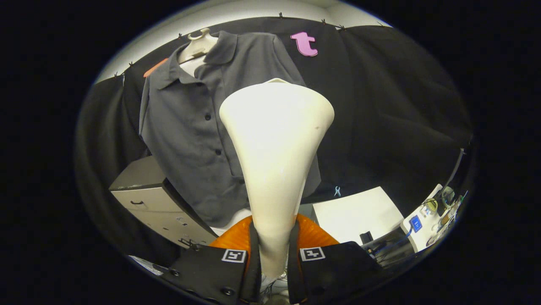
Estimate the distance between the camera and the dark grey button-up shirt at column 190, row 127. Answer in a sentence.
The dark grey button-up shirt at column 190, row 127 sits about 28.4 cm away.
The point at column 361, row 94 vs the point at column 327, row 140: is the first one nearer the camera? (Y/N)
Y
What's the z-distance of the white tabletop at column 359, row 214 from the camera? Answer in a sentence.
The white tabletop at column 359, row 214 sits about 57.1 cm away.
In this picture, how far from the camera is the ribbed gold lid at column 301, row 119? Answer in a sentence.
I'd need a view that shows the ribbed gold lid, and this one doesn't.
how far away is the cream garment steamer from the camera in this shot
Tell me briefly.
Looks like 9.7 cm.
